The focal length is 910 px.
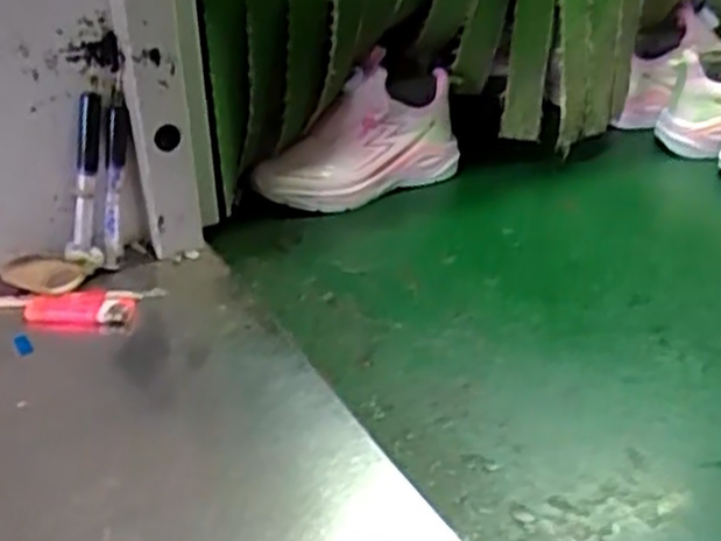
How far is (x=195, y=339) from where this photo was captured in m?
0.67

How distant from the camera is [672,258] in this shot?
839 millimetres

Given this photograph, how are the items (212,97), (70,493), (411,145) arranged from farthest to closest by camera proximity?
(411,145) → (212,97) → (70,493)

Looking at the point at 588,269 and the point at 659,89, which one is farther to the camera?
the point at 659,89

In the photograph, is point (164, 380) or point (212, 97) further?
point (212, 97)

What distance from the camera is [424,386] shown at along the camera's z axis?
2.092 feet

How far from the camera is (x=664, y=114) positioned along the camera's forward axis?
102.1cm

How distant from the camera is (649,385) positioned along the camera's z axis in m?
0.64

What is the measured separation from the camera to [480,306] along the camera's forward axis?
731 mm

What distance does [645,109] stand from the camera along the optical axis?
1.08 m

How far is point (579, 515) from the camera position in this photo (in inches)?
21.12

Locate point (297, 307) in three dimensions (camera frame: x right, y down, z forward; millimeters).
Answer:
(-54, 32, 782)

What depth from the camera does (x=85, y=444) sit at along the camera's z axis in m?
0.56

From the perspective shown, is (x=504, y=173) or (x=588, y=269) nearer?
(x=588, y=269)

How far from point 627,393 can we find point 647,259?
231mm

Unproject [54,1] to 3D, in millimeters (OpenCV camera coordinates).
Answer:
(-232, -203, 685)

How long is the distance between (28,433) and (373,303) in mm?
293

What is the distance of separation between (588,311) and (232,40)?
1.205ft

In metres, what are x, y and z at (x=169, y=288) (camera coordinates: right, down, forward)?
(-0.155, 0.015, 0.737)

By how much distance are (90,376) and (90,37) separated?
263 millimetres

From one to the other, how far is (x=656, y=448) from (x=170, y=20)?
0.46 metres

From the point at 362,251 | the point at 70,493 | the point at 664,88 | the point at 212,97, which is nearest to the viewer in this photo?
the point at 70,493

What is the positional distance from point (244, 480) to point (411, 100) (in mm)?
508
